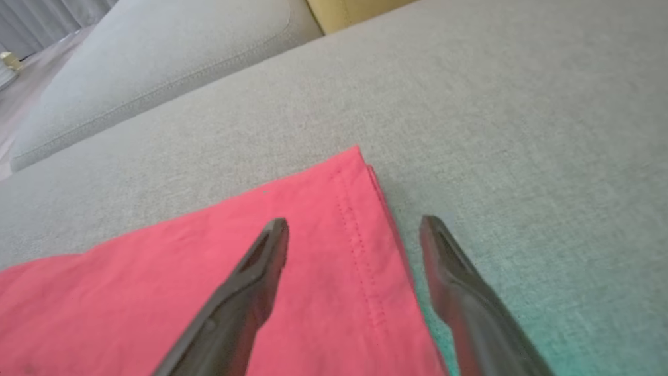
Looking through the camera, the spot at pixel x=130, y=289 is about 153 millimeters away.
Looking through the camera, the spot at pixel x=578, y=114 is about 157 millimeters away.
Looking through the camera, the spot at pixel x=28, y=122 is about 552 millimeters away.
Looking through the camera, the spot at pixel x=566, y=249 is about 118 millimeters away.
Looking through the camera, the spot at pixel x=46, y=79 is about 2309 millimeters away.
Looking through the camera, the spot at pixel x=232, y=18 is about 525 millimeters away.
